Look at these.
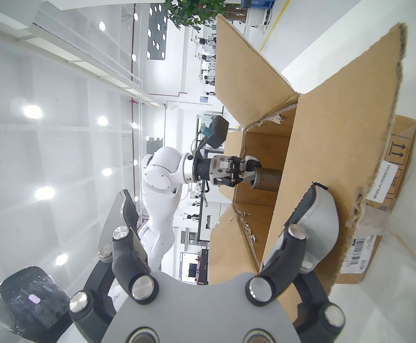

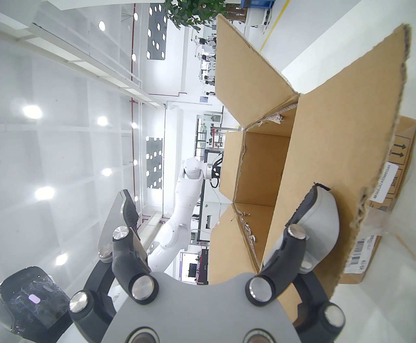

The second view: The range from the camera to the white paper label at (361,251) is 0.23 m.
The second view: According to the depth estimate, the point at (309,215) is 0.08 m from the camera.
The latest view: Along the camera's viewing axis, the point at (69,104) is 3.37 m out.
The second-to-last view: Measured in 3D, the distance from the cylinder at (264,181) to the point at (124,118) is 5.47 m.
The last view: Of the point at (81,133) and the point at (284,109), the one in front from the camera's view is the point at (284,109).
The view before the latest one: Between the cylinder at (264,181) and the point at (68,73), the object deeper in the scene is the point at (68,73).
